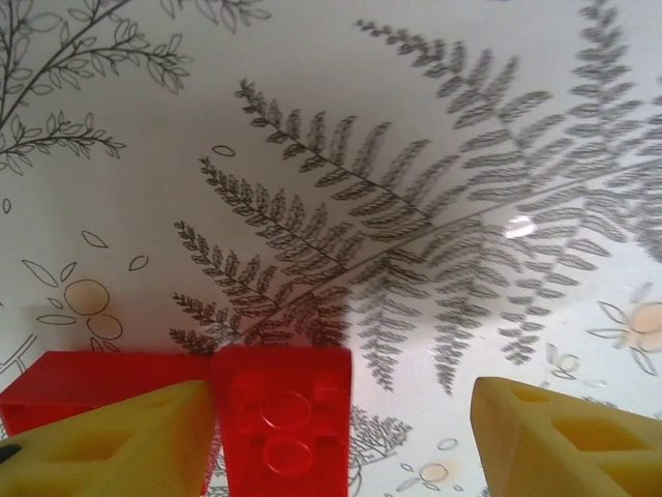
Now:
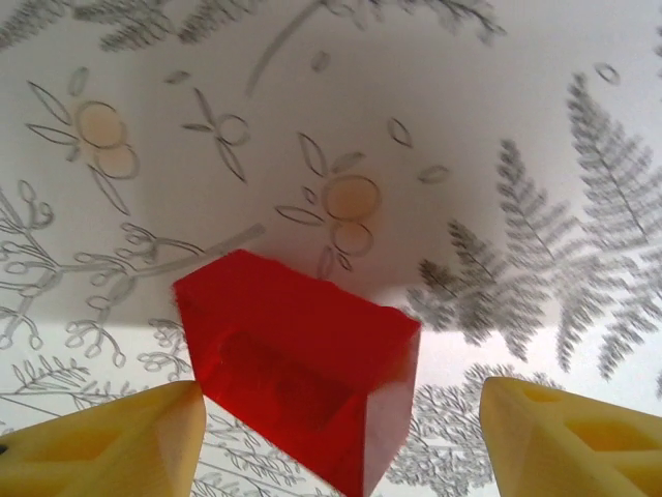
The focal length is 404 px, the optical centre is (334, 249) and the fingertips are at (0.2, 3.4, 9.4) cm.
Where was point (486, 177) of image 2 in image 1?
[179, 254]
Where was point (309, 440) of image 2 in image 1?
out of view
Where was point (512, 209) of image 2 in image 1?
[215, 273]
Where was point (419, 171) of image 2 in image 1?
[124, 263]
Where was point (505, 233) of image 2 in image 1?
[222, 292]
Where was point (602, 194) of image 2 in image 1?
[280, 240]
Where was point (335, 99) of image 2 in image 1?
[33, 229]
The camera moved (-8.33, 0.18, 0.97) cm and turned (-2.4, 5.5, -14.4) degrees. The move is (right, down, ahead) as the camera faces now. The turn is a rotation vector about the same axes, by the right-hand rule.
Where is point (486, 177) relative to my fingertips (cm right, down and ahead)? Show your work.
Same point in image 1: (179, 254)
Lens distortion: small
With the camera's turn undone = (179, 254) rotated by (2.4, -5.5, 14.4) degrees = (139, 192)
Disparity in x = 139 - 486 = -347 px
Pixels from centre = 139 - 334 = -195 px
Depth = (focal length * move right - pixels from centre * move ahead) / disparity = (404 * (-8.33) - (-195) * 0.97) / (-347) = (-3365.32 - (-189.15)) / (-347) = -3176.17 / (-347) = 9.2 cm
Right of the camera = (x - centre x) * depth / focal length = (486 - 334) * 9.2 / 404 = 3.5 cm
Down from the camera = (y - centre y) * depth / focal length = (177 - 249) * 9.2 / 404 = -1.6 cm
Offset = (right, down, depth) - fingertips = (3.5, -1.6, 9.2) - (0.2, 3.4, 9.4) = (3.3, -5.0, -0.2) cm
Between the fingers? no
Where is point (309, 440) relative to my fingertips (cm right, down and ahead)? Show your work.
Same point in image 1: out of view, so can't triangulate
Estimated depth: about 8.4 cm
Right of the camera = (x - centre x) * depth / focal length = (309 - 334) * 8.4 / 404 = -0.5 cm
Down from the camera = (y - centre y) * depth / focal length = (440 - 249) * 8.4 / 404 = 4.0 cm
Offset = (right, down, depth) - fingertips = (-0.5, 4.0, 8.4) - (0.2, 3.4, 9.4) = (-0.7, 0.6, -1.0) cm
Between the fingers? yes
